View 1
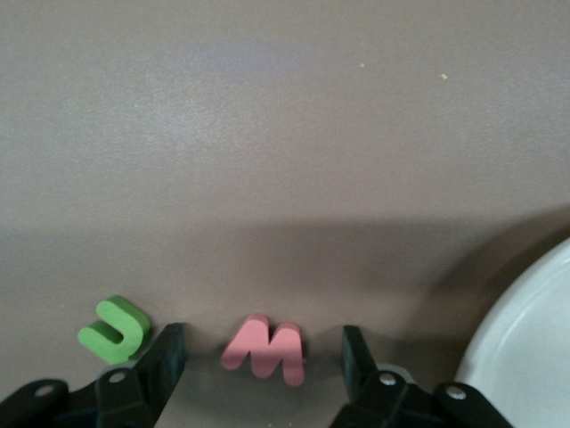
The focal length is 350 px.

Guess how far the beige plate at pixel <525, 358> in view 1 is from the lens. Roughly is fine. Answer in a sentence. The depth is 14 centimeters.
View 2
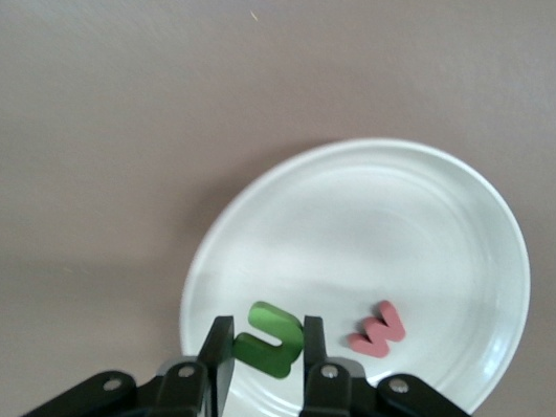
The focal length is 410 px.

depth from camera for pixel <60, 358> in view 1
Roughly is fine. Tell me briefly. 15 centimeters.
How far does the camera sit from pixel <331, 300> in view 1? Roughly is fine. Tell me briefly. Depth: 15 centimeters.
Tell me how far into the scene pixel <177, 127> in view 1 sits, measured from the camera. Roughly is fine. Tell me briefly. Approximately 14 centimeters.
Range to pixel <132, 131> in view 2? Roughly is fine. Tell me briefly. Close to 21 centimeters.
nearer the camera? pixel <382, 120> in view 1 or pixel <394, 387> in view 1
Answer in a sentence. It's pixel <394, 387> in view 1.
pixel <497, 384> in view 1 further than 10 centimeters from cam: Yes
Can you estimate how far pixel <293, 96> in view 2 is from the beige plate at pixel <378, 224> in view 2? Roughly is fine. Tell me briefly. ~9 centimeters
